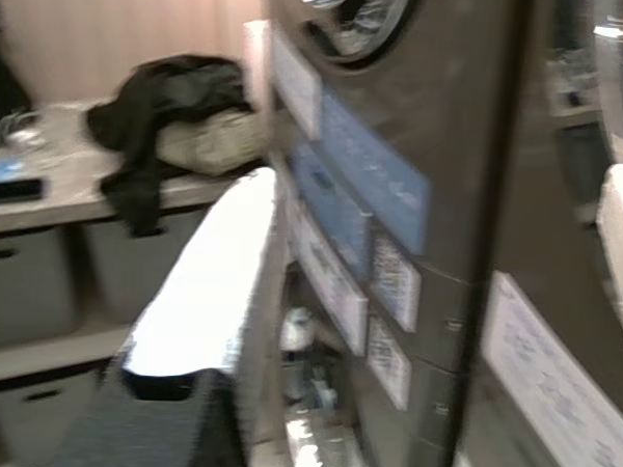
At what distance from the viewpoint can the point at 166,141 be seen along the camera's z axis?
1.346m

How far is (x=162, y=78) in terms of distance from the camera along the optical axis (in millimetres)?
1341

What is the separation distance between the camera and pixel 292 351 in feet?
4.384

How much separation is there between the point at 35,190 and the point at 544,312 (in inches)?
42.50

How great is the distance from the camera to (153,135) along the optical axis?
134.7 centimetres

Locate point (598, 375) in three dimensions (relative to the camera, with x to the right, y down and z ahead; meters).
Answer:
(0.184, 0.091, 0.420)

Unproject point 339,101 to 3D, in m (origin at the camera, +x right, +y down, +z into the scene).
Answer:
(0.034, -0.158, 0.810)

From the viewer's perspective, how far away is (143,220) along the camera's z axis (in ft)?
4.481

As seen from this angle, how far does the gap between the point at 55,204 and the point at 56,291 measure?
285mm

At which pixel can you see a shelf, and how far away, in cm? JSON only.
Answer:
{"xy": [34, 202], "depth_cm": 128.3}

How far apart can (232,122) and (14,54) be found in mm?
559

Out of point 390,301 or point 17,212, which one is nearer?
point 390,301

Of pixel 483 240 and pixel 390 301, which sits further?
pixel 390 301

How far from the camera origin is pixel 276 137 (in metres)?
1.129

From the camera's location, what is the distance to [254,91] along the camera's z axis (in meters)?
1.311

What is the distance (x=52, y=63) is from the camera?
157.5 centimetres

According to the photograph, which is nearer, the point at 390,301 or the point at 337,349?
the point at 390,301

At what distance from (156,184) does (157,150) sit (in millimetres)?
67

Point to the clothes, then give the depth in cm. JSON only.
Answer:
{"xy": [167, 113], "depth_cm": 133.5}
